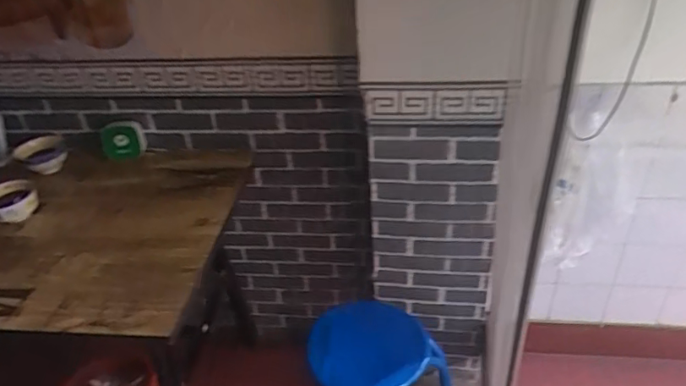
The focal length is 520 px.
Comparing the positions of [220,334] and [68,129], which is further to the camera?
[220,334]

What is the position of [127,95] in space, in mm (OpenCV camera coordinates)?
(-492, -222, 1184)

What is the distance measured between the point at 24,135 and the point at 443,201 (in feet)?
3.371

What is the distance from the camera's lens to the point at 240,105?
47.90 inches

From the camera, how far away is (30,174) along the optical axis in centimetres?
127.7

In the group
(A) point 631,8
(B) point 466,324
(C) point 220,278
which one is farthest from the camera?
(C) point 220,278

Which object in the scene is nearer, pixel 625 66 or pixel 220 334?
pixel 625 66

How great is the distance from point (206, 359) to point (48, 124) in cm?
82.5

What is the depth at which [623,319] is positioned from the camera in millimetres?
1558

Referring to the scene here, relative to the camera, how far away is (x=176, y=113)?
122.0 cm

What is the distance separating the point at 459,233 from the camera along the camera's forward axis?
4.172 ft

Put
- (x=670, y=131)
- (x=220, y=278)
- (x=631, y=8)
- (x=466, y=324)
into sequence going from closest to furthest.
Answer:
(x=631, y=8) < (x=670, y=131) < (x=466, y=324) < (x=220, y=278)

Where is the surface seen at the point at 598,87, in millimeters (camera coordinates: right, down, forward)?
(566, -233, 1150)

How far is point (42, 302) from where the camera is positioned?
91.5 cm

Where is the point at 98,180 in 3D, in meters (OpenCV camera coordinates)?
(-0.594, -0.030, 1.263)

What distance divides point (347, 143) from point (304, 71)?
0.191m

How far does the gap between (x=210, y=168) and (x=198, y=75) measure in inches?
10.30

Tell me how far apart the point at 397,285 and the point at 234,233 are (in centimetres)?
48.2

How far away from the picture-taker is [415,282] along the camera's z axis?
54.48 inches

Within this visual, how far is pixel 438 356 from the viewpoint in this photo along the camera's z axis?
1245 mm

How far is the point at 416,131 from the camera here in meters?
1.108

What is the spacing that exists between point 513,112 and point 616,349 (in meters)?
0.961

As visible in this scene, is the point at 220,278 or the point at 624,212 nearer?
the point at 624,212
